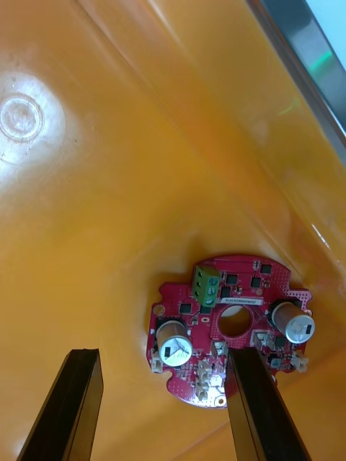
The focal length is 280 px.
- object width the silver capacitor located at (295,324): 1.5 centimetres
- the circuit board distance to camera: 14.7 centimetres
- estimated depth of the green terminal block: 13.0 centimetres
